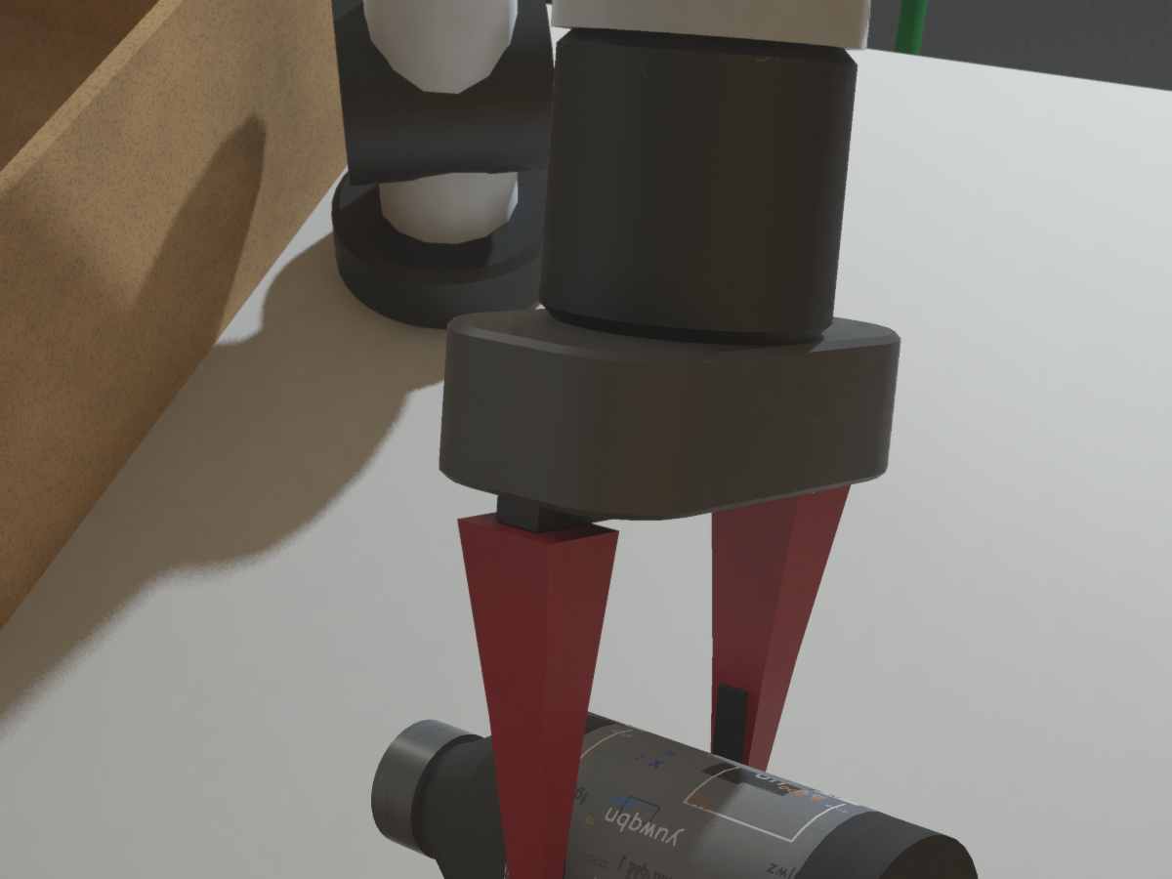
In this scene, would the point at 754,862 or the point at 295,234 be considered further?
the point at 295,234

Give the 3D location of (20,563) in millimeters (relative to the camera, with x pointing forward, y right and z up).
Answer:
(775, -220, -48)

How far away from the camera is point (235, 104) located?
83.8 cm

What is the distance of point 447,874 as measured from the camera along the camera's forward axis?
43.0cm

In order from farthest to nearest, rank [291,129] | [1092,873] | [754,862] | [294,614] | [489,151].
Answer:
[291,129]
[489,151]
[294,614]
[1092,873]
[754,862]

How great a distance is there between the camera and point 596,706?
754mm

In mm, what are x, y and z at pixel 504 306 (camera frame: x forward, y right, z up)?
(885, -36, 59)

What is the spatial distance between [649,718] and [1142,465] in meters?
0.249

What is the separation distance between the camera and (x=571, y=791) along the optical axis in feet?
1.292

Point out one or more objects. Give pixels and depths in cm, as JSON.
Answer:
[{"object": "bottle", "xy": [648, 815], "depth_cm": 39.8}]

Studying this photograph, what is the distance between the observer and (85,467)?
802mm

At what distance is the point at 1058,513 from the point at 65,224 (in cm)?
41.3

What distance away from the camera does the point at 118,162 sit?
759 mm

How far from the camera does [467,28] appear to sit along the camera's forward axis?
78.6 cm

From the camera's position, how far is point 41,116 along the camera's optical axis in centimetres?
98.6

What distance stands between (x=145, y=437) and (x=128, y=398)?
0.029m

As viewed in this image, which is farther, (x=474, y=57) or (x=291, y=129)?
(x=291, y=129)

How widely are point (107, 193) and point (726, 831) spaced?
45.7cm
